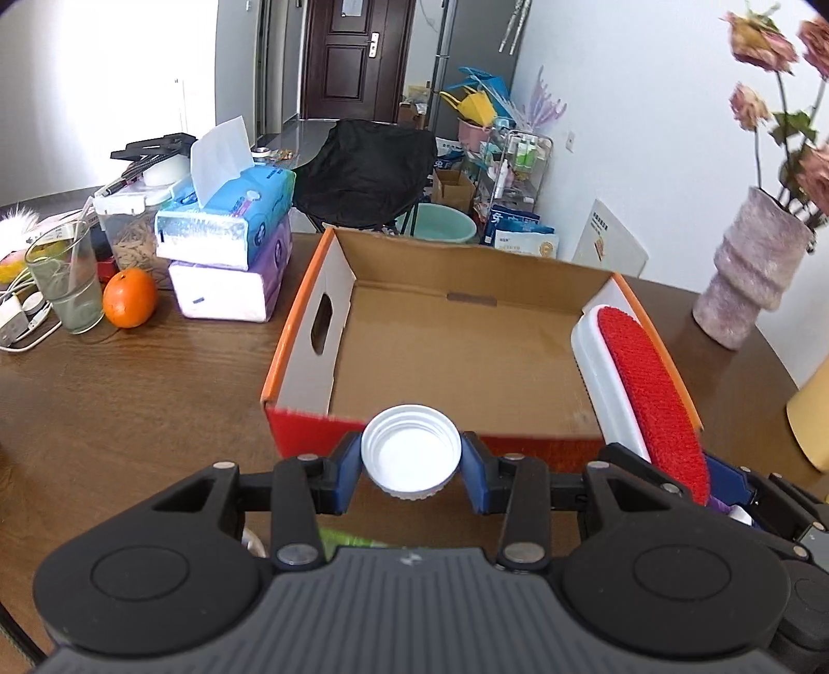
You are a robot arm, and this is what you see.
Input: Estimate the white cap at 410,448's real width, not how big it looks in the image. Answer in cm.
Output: roughly 3.4 cm
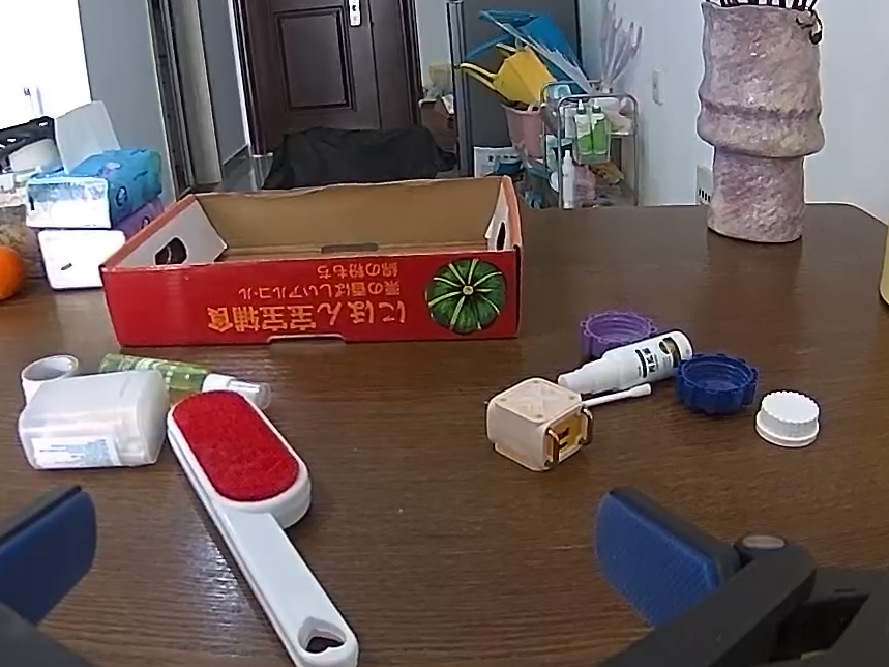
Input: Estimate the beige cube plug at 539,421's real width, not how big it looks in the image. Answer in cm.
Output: roughly 5.5 cm
